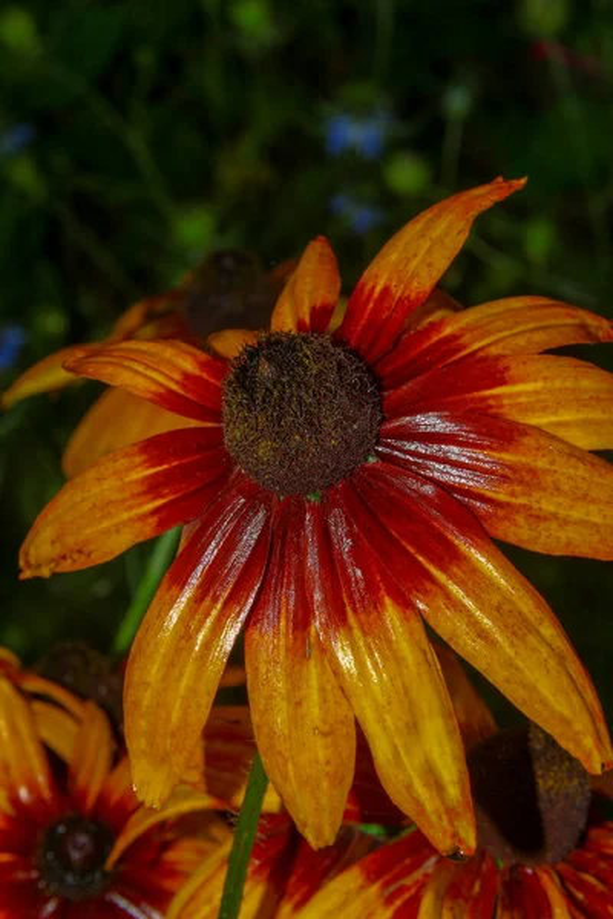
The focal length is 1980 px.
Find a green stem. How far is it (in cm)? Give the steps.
Location: (146, 590)
Edge pixels: (115, 654), (177, 527)
Size in the image = sqrt((177 - 115)^2 + (654 - 527)^2) = 141 px
Physical size: about 2.2 cm
Distance from the camera = focal length * physical size / size in the image = 1980 * 2.2 / 141 = 30.9 cm
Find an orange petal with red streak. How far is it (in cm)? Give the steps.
Location: (388, 673)
Edge pixels: (321, 504), (458, 850)
Size in the image = sqrt((458 - 321)^2 + (850 - 504)^2) = 372 px
Physical size: about 4.3 cm
Distance from the camera = focal length * physical size / size in the image = 1980 * 4.3 / 372 = 22.9 cm
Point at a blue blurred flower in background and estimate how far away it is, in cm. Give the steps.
Location: (357, 134)
Edge pixels: (325, 138), (388, 129)
Size in the image = sqrt((388 - 325)^2 + (138 - 129)^2) = 64 px
Physical size: about 1.6 cm
Distance from the camera = focal length * physical size / size in the image = 1980 * 1.6 / 64 = 49.5 cm
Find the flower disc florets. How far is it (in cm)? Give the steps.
Location: (299, 412)
Edge pixels: (298, 493), (301, 334)
Size in the image = sqrt((301 - 298)^2 + (493 - 334)^2) = 159 px
Physical size: about 1.9 cm
Distance from the camera = focal length * physical size / size in the image = 1980 * 1.9 / 159 = 23.7 cm
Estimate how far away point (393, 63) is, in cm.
51.8
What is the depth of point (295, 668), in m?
0.233
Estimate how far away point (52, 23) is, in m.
0.498
